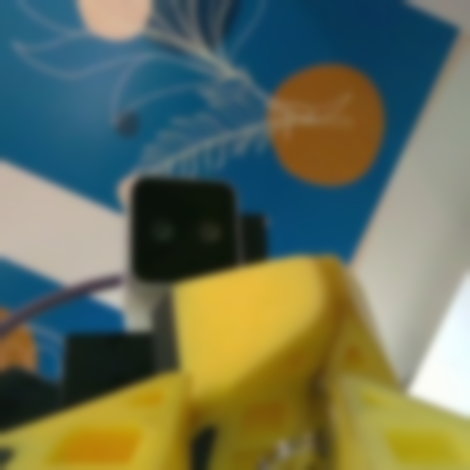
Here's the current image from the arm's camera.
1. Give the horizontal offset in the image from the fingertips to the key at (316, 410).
right 1.1 cm
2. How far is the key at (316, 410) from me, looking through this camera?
approximately 9.9 cm
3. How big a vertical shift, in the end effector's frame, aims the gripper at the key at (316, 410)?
down 0.6 cm
